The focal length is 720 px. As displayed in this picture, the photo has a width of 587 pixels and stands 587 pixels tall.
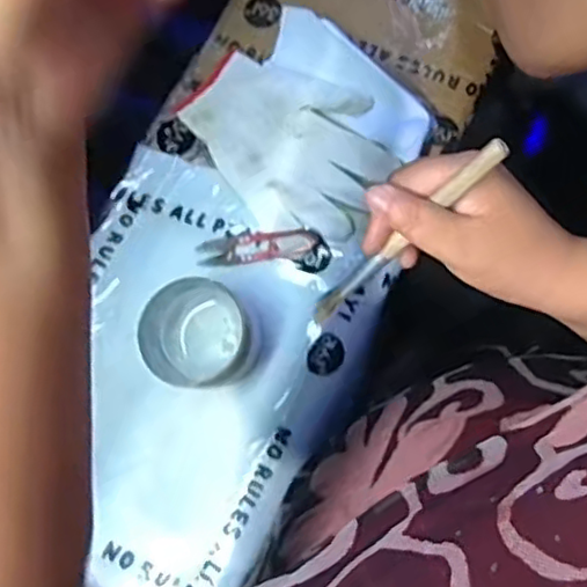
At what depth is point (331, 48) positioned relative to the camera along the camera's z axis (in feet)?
2.013

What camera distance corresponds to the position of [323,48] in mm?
617

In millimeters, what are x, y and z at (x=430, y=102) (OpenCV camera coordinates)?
(121, -170, 616)

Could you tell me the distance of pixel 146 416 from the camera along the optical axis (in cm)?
62.3

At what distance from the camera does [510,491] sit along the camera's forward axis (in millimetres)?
281

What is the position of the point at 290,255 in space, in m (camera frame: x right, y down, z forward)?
(0.000, -0.033, 0.614)

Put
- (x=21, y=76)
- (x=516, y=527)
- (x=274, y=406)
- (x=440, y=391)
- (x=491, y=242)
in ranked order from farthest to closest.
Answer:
1. (x=274, y=406)
2. (x=440, y=391)
3. (x=491, y=242)
4. (x=516, y=527)
5. (x=21, y=76)

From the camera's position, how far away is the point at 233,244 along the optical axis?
626 mm

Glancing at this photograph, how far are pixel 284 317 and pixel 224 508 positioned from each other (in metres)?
0.155

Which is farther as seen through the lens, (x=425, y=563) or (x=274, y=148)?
(x=274, y=148)

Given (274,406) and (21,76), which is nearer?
(21,76)

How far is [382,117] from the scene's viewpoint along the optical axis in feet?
1.975

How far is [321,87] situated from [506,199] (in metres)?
0.294

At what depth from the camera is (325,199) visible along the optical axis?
61.2 centimetres

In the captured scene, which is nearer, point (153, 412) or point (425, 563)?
point (425, 563)

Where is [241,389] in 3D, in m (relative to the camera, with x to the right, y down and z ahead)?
(-0.039, 0.076, 0.608)

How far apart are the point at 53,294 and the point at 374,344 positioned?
0.420 metres

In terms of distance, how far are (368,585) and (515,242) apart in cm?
18.5

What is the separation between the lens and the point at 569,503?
265 millimetres

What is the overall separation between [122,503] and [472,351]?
303 mm

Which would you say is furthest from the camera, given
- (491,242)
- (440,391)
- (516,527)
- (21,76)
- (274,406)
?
(274,406)

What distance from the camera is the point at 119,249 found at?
0.641 meters

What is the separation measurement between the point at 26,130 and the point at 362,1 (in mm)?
488
